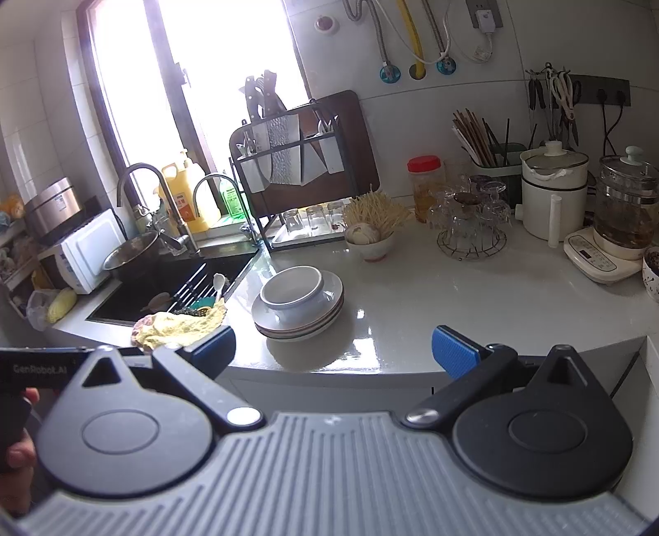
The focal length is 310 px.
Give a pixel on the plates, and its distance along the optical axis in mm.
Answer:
[301, 318], 508 mm

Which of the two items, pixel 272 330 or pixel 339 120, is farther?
pixel 339 120

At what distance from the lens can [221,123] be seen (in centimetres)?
100.2

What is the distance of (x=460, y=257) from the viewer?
0.618 m

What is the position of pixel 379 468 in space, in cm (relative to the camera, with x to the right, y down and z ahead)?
(0.8, 3.6, 4.2)

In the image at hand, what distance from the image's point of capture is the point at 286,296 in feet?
1.930

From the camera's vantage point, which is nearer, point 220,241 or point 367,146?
point 367,146

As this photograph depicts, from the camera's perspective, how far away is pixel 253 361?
51.7 centimetres

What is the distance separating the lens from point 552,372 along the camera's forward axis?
0.065 metres

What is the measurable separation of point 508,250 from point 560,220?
0.459 ft

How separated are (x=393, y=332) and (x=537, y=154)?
0.563 m

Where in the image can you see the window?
(214, 83)

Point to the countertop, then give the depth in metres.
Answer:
(412, 297), 0.561 metres

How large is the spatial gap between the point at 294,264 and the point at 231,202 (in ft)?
1.494

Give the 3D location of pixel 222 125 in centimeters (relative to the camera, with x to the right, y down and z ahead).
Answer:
(-41.7, -47.9, 100.8)

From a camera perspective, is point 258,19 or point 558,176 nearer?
point 558,176

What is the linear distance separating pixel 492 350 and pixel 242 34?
1.088 metres

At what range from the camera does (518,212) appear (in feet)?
2.116

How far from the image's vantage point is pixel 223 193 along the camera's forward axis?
106.3cm

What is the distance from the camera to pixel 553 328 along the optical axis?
0.387 m
